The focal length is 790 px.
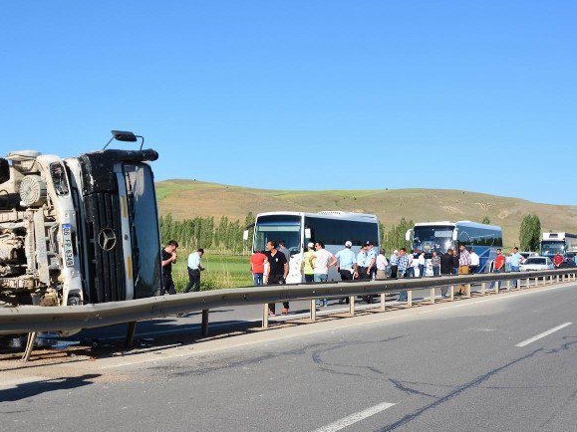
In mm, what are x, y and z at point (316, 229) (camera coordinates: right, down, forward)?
(1086, 533, 31210)

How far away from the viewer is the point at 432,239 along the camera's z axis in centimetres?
4033

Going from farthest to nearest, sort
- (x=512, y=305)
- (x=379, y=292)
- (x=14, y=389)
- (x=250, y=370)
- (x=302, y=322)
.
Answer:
(x=512, y=305) > (x=379, y=292) > (x=302, y=322) > (x=250, y=370) > (x=14, y=389)

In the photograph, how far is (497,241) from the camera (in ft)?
158

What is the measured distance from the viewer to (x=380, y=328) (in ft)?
48.8

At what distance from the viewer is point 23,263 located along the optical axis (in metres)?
10.3

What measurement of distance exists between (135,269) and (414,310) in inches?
417

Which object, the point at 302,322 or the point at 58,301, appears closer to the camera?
the point at 58,301

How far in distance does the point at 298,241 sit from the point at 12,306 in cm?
2007

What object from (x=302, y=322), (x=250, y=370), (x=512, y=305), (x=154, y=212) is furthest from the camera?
(x=512, y=305)

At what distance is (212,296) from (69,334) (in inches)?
120

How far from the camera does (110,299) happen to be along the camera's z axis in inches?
417

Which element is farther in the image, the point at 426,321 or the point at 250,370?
the point at 426,321

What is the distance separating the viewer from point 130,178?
440 inches

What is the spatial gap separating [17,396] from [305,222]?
73.7 ft

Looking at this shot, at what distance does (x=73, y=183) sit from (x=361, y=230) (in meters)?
25.6

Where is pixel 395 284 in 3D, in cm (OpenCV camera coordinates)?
(257, 165, 1932)

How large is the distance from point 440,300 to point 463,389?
673 inches

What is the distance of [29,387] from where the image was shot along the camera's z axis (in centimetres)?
778

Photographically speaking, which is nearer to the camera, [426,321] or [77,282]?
[77,282]

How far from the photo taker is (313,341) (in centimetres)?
1246

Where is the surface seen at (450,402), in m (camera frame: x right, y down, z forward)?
(1.59, 1.83, 7.84)

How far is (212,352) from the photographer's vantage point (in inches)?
426
